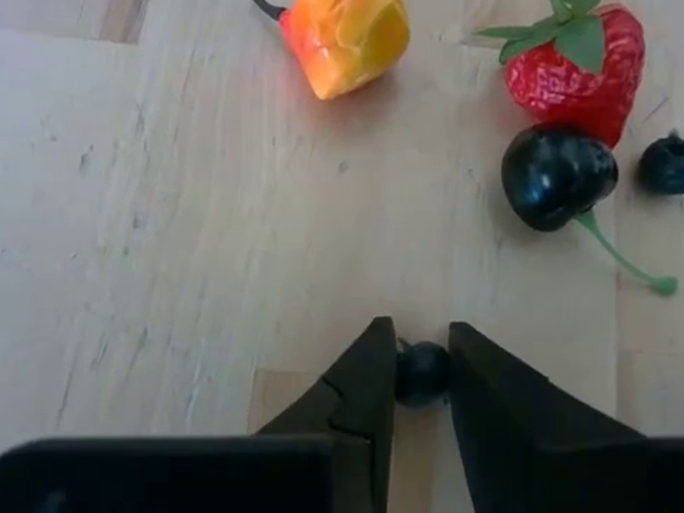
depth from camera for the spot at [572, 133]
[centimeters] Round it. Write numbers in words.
Ten centimetres
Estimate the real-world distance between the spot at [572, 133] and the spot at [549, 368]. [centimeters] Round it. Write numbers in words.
Six centimetres
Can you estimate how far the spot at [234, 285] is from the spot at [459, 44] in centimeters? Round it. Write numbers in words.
Nine centimetres
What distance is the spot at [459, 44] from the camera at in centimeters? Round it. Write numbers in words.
Twelve centimetres
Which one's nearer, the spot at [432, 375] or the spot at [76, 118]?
The spot at [432, 375]
